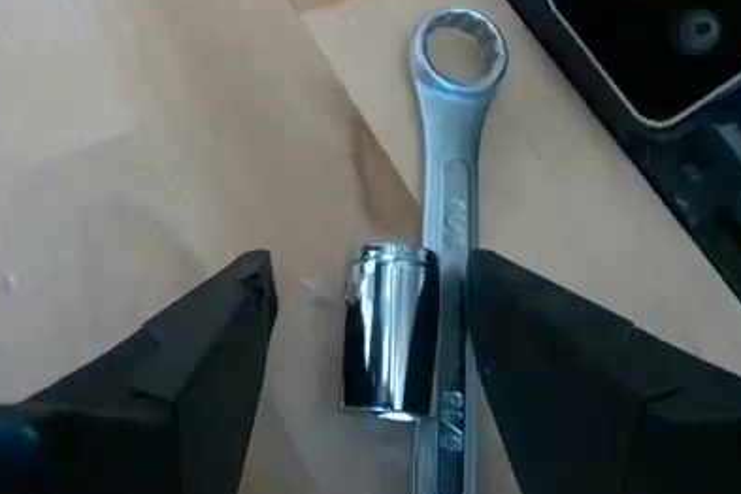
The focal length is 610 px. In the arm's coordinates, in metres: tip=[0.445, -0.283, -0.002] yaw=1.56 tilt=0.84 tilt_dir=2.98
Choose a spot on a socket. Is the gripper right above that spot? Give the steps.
Socket: at (393, 329)
Going straight down, the gripper lands at: (375, 279)
Error right in the image ~ 0.001 m
Error up in the image ~ -0.011 m
Image right, in the arm's axes = (cos(yaw), sin(yaw)) = (cos(1.56), sin(1.56)) = (0.011, 1.000)
Image up, in the arm's axes = (-sin(yaw), cos(yaw)) = (-1.000, 0.011)
Move = error right * image right + error up * image up = 0.001 * (0.011, 1.000) + (-0.011) * (-1.000, 0.011) = (0.011, 0.001) m
New position = tip + move = (0.445, -0.283) + (0.011, 0.001) = (0.456, -0.282) m
Length of the move = sqrt(0.011**2 + 0.001**2) = 0.011 m
Lined up (within 0.02 m)? 0.011 < 0.02, so yes
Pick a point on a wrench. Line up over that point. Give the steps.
Wrench: at (449, 168)
Going straight down, the gripper lands at: (375, 279)
Error right in the image ~ 0.018 m
Error up in the image ~ 0.024 m
Image right, in the arm's axes = (cos(yaw), sin(yaw)) = (cos(1.56), sin(1.56)) = (0.011, 1.000)
Image up, in the arm's axes = (-sin(yaw), cos(yaw)) = (-1.000, 0.011)
Move = error right * image right + error up * image up = 0.018 * (0.011, 1.000) + 0.024 * (-1.000, 0.011) = (-0.024, 0.018) m
New position = tip + move = (0.445, -0.283) + (-0.024, 0.018) = (0.421, -0.265) m
Length of the move = sqrt((-0.024)**2 + 0.018**2) = 0.030 m
Lined up already (within 0.02 m)? 0.030 >= 0.02, so no
